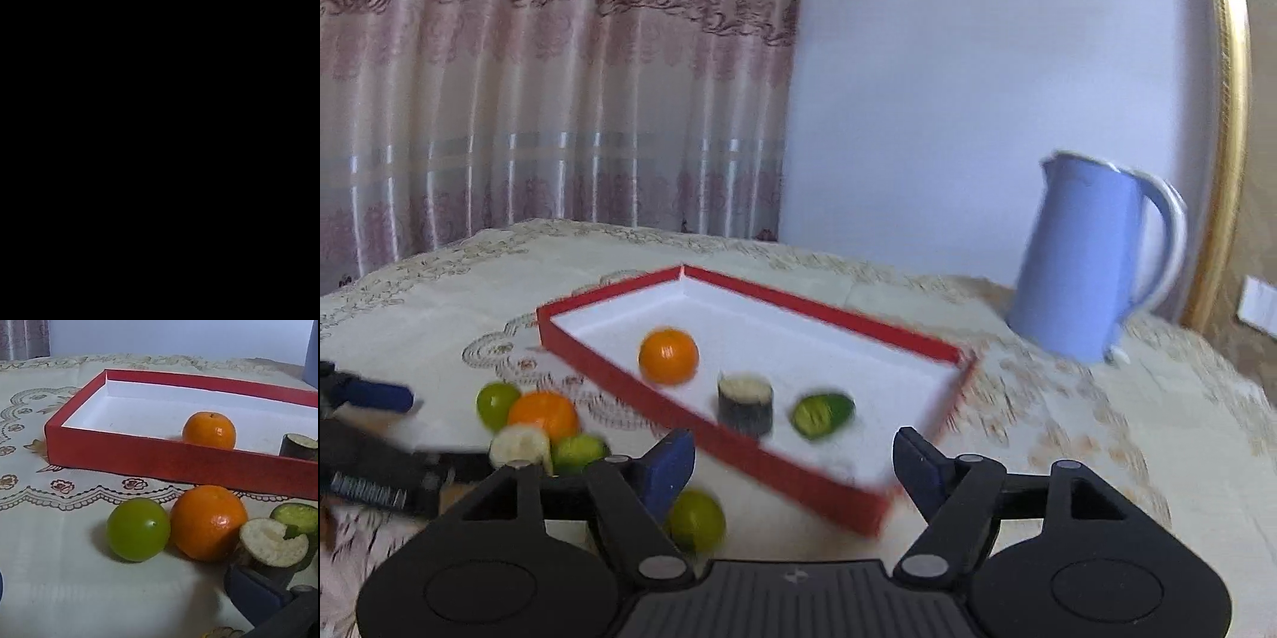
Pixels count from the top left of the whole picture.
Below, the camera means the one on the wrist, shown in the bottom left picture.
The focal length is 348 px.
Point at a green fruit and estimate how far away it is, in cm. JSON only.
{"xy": [138, 529], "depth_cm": 17.1}
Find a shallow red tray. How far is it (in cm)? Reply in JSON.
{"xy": [219, 468], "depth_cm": 23.7}
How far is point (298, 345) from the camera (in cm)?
100.8
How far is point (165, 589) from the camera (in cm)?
16.7
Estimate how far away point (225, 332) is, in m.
1.07
